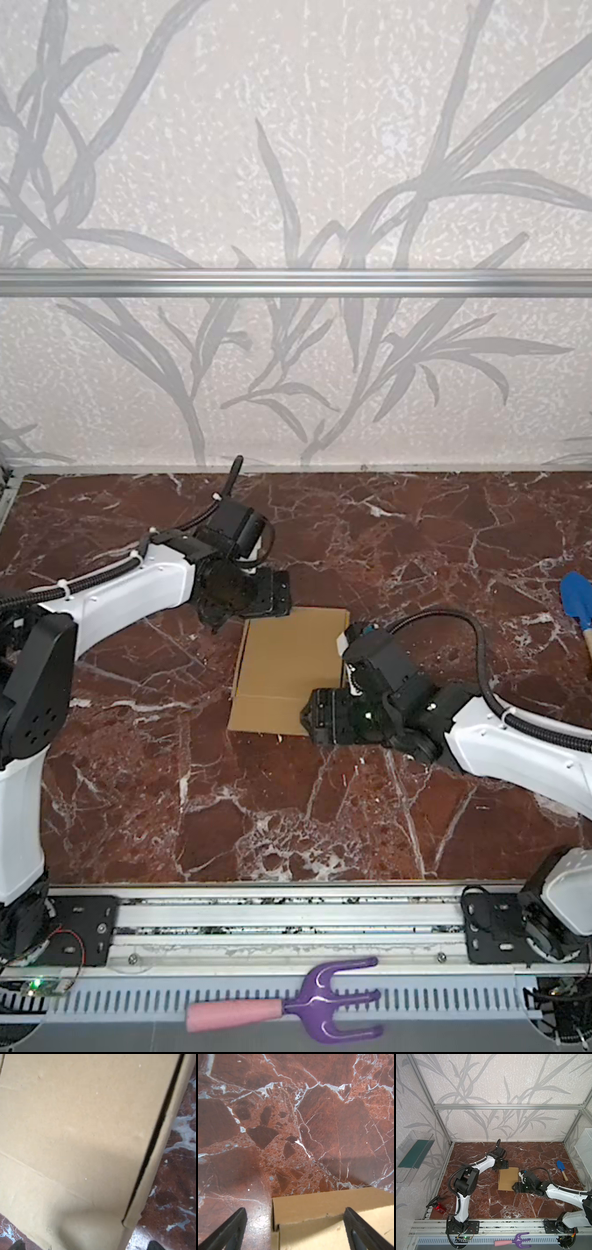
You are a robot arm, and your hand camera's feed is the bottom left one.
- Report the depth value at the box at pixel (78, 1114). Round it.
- 4 inches.
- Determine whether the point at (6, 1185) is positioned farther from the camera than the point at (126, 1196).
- Yep.
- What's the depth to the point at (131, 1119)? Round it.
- 4 inches.
